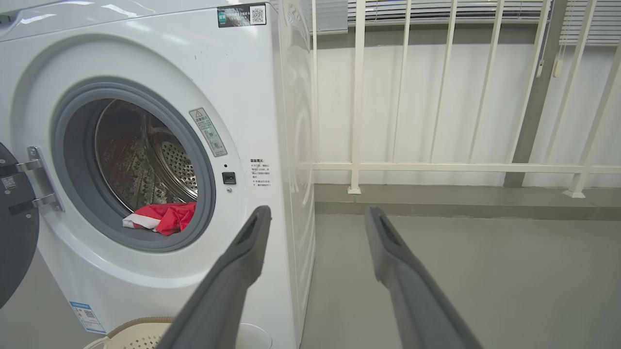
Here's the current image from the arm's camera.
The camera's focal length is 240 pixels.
the surface at column 464, row 210 camera range: 4 ft
depth of the cream railing near column 436, row 165: 4 ft
d(the surface at column 433, row 179, the surface at column 505, row 102): 2 ft
viewer distance to the surface at column 505, row 102: 4 ft
camera depth of the surface at column 536, row 38: 3 ft
the surface at column 429, row 199 depth value: 4 ft
